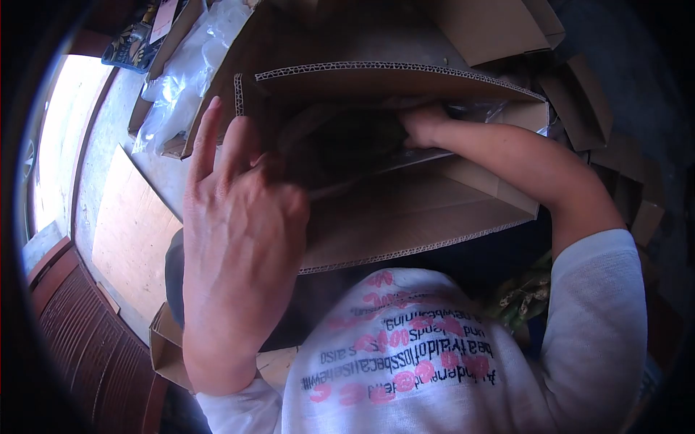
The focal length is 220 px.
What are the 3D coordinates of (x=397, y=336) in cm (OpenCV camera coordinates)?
(3.4, 12.4, 20.2)

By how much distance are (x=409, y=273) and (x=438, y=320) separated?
0.150m

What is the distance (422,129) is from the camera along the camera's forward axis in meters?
0.311

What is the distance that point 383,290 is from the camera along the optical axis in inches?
12.43

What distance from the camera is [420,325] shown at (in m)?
0.196

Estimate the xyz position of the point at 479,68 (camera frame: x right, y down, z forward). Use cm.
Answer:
(40.5, -51.6, 57.3)

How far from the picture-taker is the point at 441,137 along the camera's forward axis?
0.280 meters

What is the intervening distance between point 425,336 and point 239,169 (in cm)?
20.1

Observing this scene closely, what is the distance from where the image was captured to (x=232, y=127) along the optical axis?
105 mm

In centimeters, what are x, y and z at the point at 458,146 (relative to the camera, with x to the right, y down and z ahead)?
(12.1, -8.9, 25.6)

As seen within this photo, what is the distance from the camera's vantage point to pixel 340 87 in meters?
0.239

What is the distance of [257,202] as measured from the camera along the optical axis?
102 millimetres

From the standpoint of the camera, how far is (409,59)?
1.748ft

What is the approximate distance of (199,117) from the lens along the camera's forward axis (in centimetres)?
26.9
